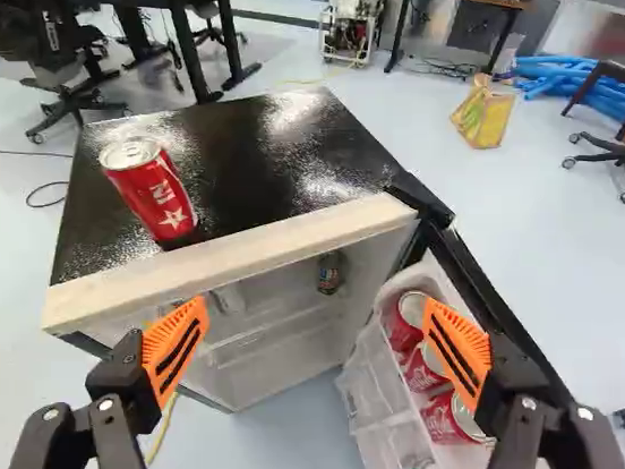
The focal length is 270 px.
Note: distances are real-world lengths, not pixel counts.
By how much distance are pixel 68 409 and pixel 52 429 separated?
0.013 m

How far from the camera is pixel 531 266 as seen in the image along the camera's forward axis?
1.283m

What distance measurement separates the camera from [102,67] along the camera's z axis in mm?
2531

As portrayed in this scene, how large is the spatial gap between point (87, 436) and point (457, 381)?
0.544ft

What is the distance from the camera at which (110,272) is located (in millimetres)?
295

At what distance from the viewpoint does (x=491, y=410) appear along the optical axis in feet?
0.356

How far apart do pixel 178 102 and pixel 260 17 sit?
251.4cm

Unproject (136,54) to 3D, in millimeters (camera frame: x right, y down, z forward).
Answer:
(-1706, -1738, 2676)

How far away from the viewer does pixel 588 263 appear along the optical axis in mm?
1299

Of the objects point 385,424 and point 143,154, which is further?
point 385,424

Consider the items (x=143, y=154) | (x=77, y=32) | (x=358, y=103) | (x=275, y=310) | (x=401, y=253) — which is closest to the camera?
(x=143, y=154)

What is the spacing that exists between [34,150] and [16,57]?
0.531 meters

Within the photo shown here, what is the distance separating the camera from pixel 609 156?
5.649ft

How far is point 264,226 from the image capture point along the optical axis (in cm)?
34.1

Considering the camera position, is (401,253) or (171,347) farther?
(401,253)

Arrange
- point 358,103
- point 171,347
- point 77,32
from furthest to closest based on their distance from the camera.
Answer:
point 358,103 > point 77,32 > point 171,347

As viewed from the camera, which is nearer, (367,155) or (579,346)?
(367,155)

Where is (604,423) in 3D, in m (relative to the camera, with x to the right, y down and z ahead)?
(0.106, 0.068, 0.090)

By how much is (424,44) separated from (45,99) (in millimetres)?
3505

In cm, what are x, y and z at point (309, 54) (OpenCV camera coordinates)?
(-2.9, -190.1, 294.1)

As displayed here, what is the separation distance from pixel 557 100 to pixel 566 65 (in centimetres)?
32.8

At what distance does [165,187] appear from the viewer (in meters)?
0.275

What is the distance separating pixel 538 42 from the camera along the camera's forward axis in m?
2.580
